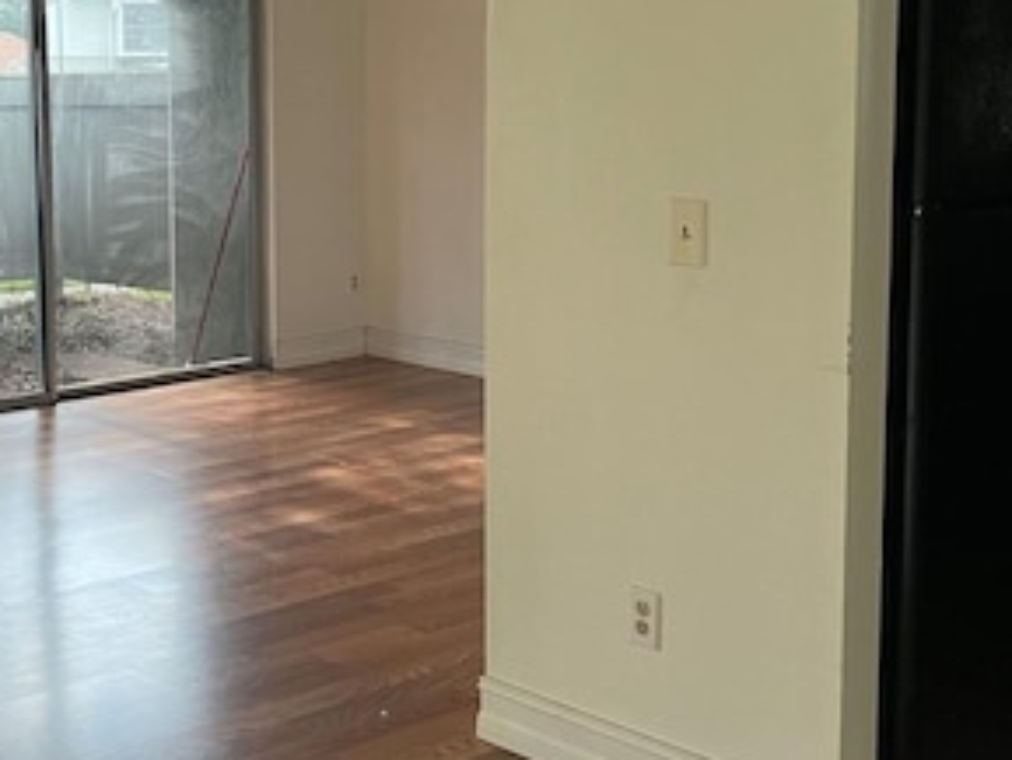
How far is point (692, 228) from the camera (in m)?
2.900
